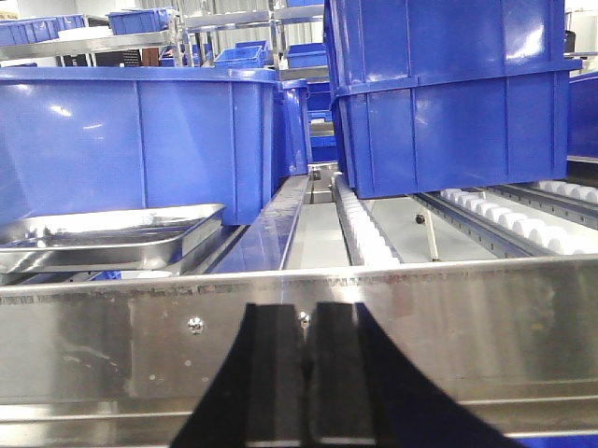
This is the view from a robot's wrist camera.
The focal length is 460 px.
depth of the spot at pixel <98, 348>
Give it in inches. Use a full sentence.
In this image, the depth of the spot at pixel <98, 348> is roughly 9.9 inches.
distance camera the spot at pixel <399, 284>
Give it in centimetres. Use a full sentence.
Measured from the camera, the spot at pixel <399, 284> is 24.4 centimetres away.
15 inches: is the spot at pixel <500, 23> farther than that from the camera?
yes
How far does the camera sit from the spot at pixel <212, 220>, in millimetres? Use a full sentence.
Along the camera's viewing axis, the spot at pixel <212, 220> is 464 millimetres out.
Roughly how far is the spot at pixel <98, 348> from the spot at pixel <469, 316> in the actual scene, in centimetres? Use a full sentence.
The segment joining the spot at pixel <98, 348> and the spot at pixel <469, 316> has a length of 19.7 centimetres.
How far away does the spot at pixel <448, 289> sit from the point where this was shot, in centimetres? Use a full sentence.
From where the picture was taken, the spot at pixel <448, 289> is about 24.1 centimetres away.
